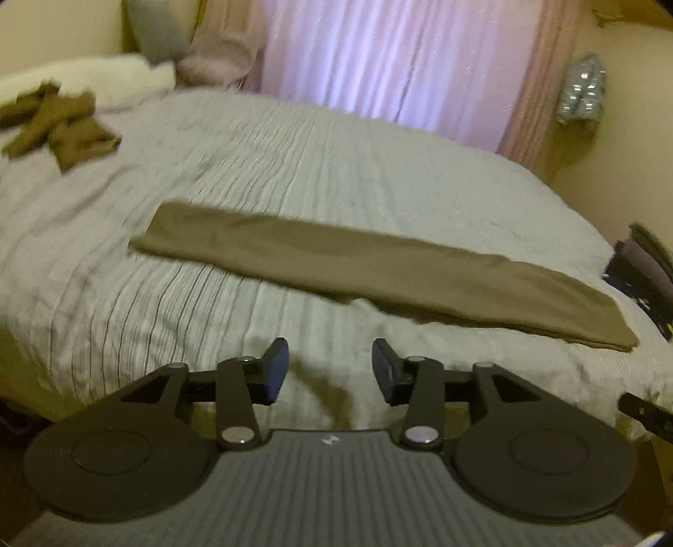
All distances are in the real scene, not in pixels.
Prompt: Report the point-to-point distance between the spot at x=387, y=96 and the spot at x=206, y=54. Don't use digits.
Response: four feet

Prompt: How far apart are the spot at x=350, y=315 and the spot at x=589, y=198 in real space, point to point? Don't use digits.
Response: eight feet

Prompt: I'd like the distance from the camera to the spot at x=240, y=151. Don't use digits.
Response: two feet

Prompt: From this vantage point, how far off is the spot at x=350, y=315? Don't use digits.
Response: one foot

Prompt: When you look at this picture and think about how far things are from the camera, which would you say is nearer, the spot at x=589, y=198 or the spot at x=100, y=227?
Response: the spot at x=100, y=227

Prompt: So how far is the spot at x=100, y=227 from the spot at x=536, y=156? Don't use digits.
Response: eight feet

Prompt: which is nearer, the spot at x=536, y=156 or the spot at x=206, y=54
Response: the spot at x=206, y=54

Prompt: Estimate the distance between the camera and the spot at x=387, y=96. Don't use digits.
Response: six feet

